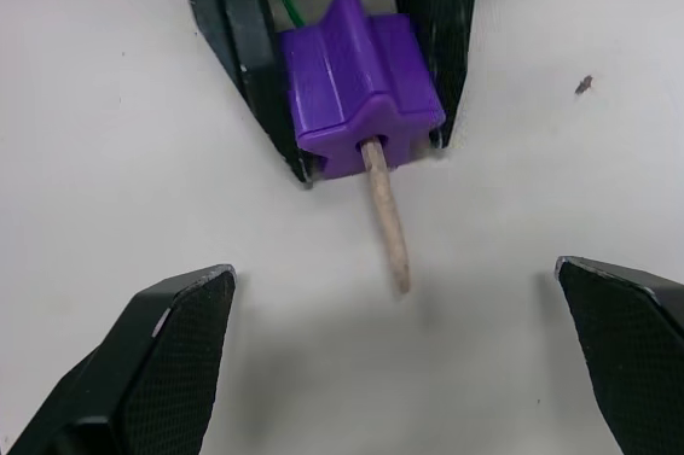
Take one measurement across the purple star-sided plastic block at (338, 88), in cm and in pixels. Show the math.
Real size ≈ 3.1 cm
Edge pixels: (290, 106), (422, 58)
Apparent size = √((422 - 290)² + (106 - 58)²) = 140 px
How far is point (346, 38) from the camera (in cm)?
9.8
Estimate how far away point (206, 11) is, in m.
0.098
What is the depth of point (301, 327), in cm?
10.9
